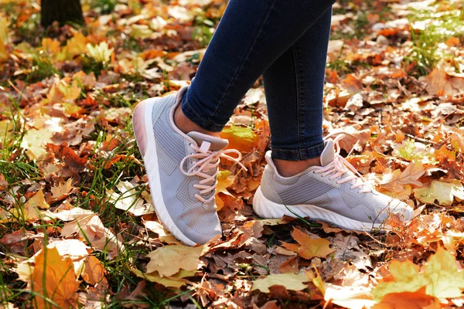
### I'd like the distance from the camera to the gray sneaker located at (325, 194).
119.0 cm

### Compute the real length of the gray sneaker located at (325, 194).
25.3 cm

